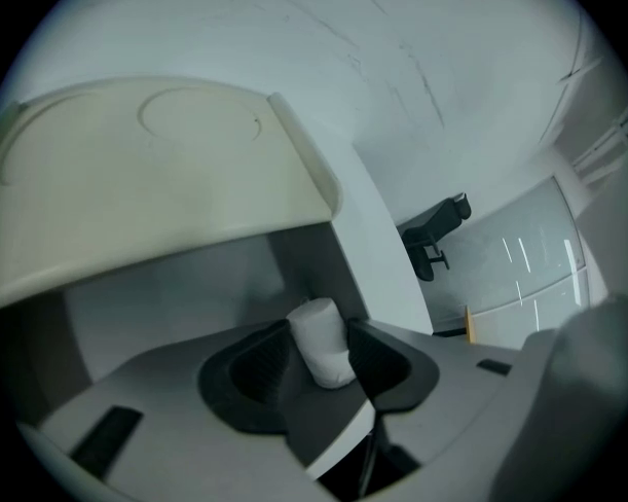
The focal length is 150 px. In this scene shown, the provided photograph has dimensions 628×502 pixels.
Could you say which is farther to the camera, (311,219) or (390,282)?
(390,282)

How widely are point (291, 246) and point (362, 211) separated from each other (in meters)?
0.19

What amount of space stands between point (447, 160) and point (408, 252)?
1.03 m

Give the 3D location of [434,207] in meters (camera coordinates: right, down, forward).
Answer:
(1.253, -0.451, 1.335)

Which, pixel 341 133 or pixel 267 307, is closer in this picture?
pixel 267 307

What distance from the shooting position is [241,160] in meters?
0.07

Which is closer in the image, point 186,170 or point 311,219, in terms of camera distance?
point 186,170

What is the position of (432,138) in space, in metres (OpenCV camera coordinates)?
(0.471, -0.449, 0.439)

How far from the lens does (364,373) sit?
0.07 metres

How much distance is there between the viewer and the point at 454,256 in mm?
1522

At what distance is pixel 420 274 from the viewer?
1368 millimetres

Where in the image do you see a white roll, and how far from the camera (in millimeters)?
[322, 339], 98 millimeters

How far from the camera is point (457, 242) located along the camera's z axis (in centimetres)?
148.5

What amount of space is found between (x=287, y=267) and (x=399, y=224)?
1879 mm

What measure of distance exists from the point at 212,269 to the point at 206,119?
0.300ft

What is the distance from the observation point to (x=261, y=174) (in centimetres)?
7.1

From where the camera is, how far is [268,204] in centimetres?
6.8

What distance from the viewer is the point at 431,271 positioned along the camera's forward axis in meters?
1.52

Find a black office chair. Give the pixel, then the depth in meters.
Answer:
[435, 230], 1.418 meters

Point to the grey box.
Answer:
(173, 292)
